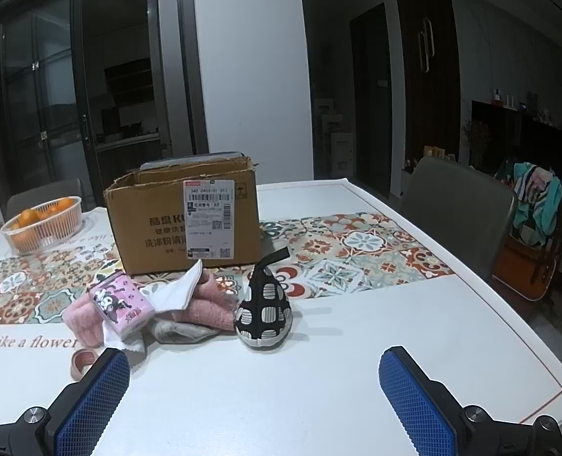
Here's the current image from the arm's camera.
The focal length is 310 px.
Query: Let me know the depth of point x=91, y=23.
a) 253.7 cm b) 499.4 cm c) 1935.5 cm d) 983.2 cm
Result: a
Query: What distance separates point x=224, y=449 from the camera?
a) 19.8 cm b) 9.2 cm c) 42.6 cm d) 4.3 cm
Result: a
Query: What is the distance between the camera and point x=101, y=243?
a) 59.4 cm b) 31.5 cm
Result: a
Query: Would you say point x=181, y=274 lies more than 110 cm from where the camera is?
a) Yes b) No
Result: b
Query: Is the gap between the camera and point x=311, y=159 smaller than 130 cm?
a) Yes b) No
Result: b
